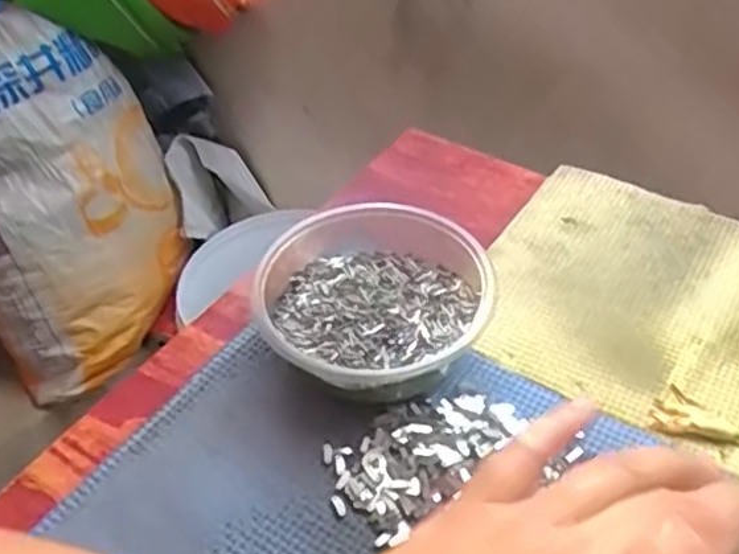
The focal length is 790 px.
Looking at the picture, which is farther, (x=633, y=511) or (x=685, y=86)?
(x=685, y=86)

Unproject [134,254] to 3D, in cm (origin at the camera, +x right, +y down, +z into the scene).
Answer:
(-28.5, -2.7, 95.9)

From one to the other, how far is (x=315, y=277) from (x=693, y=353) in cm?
19.5

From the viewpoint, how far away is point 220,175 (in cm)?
120.1

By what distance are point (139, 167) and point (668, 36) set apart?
26.88 inches

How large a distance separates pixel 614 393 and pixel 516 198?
0.169 m

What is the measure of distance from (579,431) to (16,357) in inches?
35.97

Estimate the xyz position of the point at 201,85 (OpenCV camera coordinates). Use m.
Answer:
(-0.245, -0.279, 1.160)

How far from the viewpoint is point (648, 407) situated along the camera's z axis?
373mm

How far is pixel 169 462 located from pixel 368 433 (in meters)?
0.093

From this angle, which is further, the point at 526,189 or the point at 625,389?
the point at 526,189

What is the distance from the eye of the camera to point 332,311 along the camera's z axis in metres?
0.390

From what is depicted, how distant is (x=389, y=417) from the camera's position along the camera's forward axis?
36.9 centimetres

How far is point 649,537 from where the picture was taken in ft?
0.657

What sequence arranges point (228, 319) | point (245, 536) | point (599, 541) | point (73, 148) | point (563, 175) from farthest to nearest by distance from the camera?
point (73, 148), point (563, 175), point (228, 319), point (245, 536), point (599, 541)

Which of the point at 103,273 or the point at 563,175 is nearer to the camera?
the point at 563,175

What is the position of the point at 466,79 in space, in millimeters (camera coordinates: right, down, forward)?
(89, -182, 735)

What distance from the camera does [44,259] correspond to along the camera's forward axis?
928 mm

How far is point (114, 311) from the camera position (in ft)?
3.259

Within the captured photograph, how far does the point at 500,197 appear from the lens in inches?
20.19

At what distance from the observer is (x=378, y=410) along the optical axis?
0.369 m

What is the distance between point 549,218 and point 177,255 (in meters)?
0.678

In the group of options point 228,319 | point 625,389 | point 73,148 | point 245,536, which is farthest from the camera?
point 73,148
